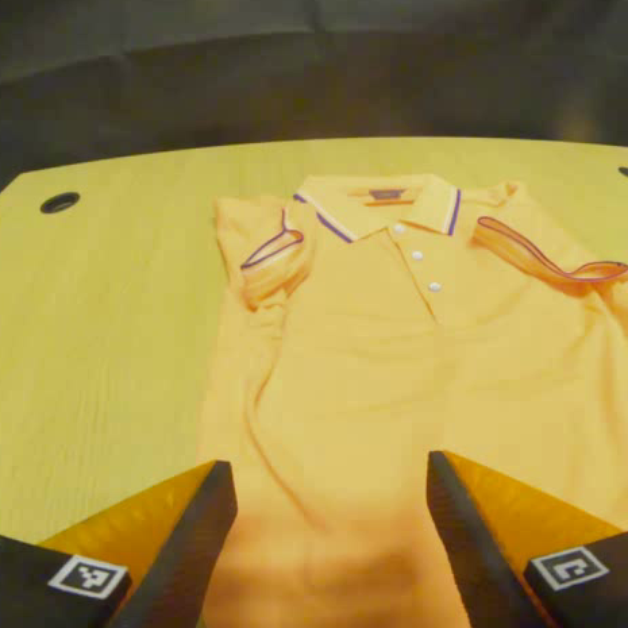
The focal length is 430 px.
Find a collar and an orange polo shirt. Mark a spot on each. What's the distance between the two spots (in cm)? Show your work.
Collar: pixel (341, 197), depth ≈ 46.1 cm
Orange polo shirt: pixel (430, 330), depth ≈ 30.4 cm
Offset in the image plane ≈ 15.1 cm
Depth offset = 46.1 − 30.4 = 15.7 cm
Straight-line distance = √(offset in the image plane² + depth offset²) = √(15.1² + 15.7²) = 21.8 cm
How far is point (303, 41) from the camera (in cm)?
59.1
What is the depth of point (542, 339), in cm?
28.9
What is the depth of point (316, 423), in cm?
23.9
